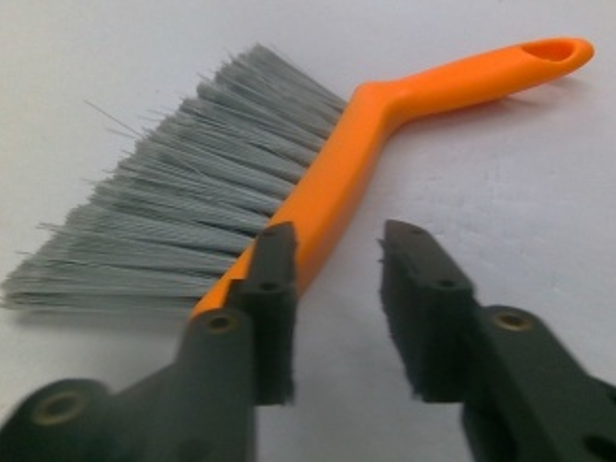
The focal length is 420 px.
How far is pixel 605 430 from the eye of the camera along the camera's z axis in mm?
47

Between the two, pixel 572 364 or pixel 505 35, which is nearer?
pixel 572 364

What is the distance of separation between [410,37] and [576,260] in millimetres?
143

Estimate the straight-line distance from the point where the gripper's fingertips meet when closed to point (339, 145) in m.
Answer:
0.044

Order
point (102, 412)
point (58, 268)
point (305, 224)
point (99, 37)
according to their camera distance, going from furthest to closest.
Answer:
point (99, 37) → point (58, 268) → point (305, 224) → point (102, 412)

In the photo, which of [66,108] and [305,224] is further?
[66,108]

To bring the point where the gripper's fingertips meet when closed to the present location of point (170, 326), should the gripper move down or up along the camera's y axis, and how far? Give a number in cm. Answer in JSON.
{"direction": "down", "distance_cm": 1.8}

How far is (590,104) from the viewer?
7.36 inches

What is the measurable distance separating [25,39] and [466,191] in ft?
0.753

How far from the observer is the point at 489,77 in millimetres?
171

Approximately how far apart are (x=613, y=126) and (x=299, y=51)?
5.71 inches

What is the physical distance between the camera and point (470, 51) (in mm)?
212

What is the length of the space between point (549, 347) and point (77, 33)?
9.93 inches

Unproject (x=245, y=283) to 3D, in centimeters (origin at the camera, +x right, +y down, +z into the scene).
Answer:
(-1.2, 1.0, 7.7)

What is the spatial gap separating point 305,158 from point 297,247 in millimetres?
67

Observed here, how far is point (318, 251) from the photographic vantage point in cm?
10.8

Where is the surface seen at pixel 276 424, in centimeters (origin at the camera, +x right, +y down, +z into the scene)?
(-0.8, 4.9, 10.5)

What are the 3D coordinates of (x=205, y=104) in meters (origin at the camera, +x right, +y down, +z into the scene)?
(-0.044, -0.054, 0.177)

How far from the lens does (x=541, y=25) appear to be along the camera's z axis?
0.228 m

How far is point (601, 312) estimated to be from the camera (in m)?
0.125

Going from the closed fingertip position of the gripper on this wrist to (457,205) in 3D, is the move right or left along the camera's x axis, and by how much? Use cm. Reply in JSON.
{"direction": "right", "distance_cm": 4.6}

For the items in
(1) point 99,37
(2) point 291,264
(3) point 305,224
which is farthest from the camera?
(1) point 99,37

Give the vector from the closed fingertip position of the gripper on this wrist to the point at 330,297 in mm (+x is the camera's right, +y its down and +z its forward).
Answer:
(0, 14, 14)

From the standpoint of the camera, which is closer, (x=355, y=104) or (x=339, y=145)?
(x=339, y=145)

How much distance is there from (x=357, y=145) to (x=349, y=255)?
0.037 meters

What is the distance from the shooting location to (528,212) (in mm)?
148

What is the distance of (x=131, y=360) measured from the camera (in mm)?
114
